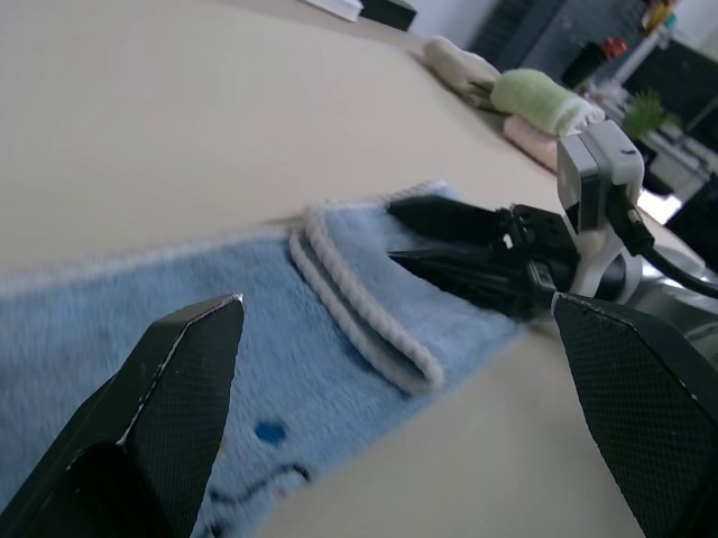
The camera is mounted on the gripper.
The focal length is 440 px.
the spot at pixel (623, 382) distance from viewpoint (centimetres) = 7.5
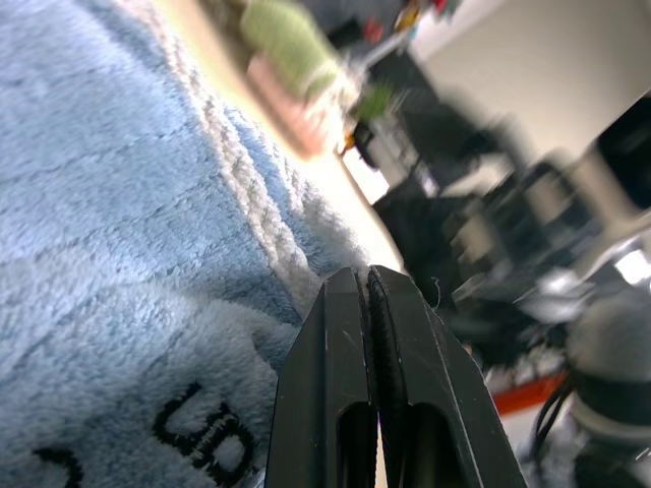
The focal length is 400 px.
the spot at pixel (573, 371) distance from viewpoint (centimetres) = 28.5
